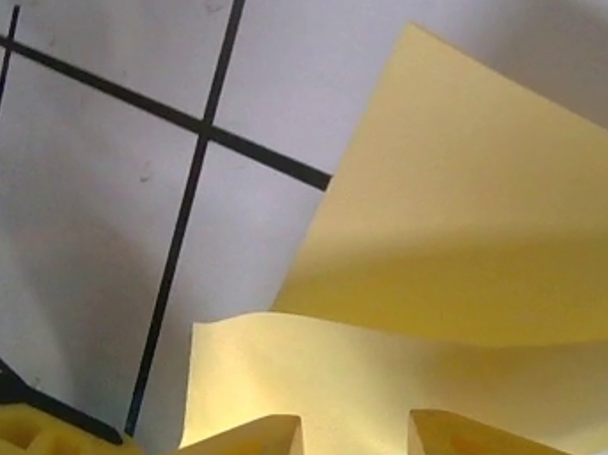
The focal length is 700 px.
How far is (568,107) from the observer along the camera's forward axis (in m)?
0.117

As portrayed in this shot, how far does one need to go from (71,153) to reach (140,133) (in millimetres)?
32

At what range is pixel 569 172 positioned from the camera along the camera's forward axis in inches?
4.54

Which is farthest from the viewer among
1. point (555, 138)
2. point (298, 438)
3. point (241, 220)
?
point (241, 220)

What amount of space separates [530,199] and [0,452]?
12.3 centimetres

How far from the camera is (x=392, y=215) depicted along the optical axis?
13.8cm

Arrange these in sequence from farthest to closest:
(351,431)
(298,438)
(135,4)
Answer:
(135,4)
(351,431)
(298,438)

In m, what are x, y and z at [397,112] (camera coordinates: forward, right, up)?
(0.137, 0.019, 0.023)

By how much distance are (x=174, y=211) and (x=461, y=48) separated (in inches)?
3.42

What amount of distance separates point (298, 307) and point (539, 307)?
0.054m

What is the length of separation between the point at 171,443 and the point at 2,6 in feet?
0.506

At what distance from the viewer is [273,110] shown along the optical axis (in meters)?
0.160

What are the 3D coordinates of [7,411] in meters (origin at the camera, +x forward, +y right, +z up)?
(0.168, -0.069, -0.043)

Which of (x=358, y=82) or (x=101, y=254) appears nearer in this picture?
(x=358, y=82)

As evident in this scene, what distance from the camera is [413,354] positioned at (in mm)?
133

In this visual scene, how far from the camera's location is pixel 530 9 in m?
0.121

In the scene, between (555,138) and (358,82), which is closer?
(555,138)

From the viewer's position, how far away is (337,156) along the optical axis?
149 mm

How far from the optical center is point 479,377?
0.125 metres

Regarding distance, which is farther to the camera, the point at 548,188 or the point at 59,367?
the point at 59,367

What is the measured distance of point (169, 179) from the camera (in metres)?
0.183

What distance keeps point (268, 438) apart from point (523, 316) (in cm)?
5.7

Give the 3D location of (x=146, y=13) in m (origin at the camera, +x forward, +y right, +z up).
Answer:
(0.188, -0.042, 0.058)
